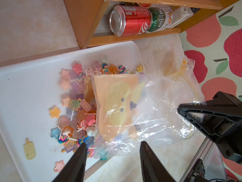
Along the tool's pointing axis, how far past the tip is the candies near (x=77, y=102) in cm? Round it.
13 centimeters
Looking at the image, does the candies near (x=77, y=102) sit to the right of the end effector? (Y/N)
N
